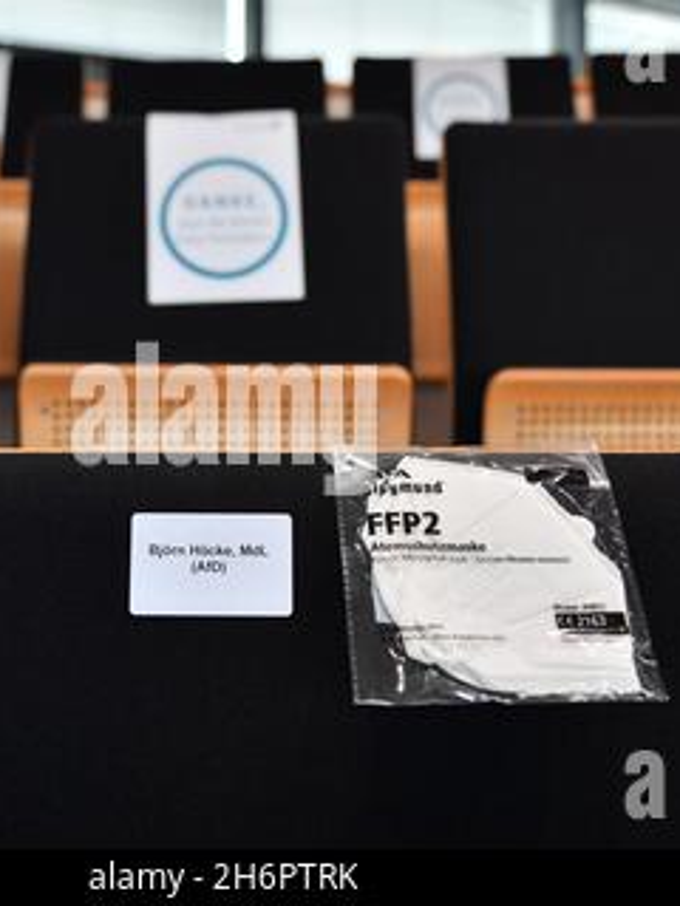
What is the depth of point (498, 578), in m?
0.677
